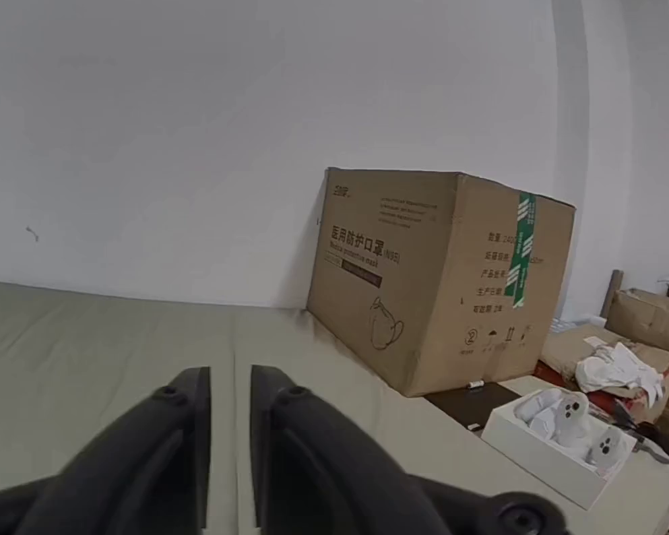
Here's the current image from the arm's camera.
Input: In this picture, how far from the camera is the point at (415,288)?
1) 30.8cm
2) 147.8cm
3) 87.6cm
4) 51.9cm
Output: 3
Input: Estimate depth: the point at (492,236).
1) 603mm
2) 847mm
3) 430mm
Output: 2
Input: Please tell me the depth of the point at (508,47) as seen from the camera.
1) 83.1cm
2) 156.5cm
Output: 2
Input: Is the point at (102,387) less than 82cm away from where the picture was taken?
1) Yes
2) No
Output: 1
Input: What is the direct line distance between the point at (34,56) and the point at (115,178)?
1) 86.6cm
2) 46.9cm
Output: 2
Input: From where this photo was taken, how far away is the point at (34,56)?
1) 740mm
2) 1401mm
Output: 1
